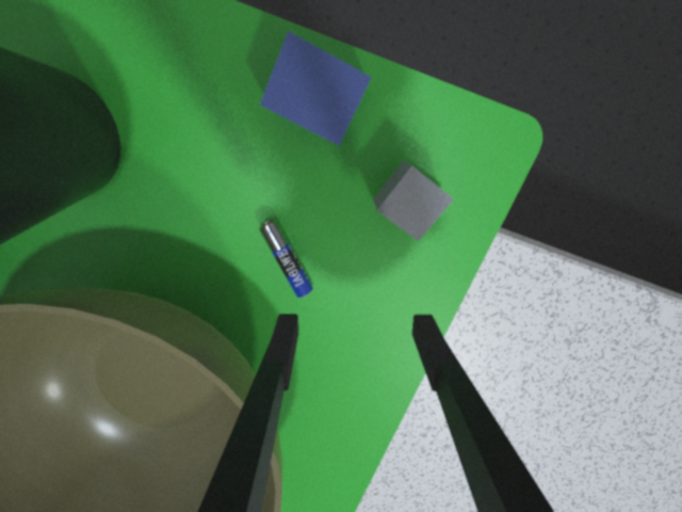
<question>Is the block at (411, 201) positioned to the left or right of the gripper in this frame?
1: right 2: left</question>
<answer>1</answer>
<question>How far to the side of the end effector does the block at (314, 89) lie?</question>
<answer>left: 1.6cm</answer>
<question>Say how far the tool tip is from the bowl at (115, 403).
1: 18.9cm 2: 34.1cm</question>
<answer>1</answer>
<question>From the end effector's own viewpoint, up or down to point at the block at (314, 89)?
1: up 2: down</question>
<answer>1</answer>
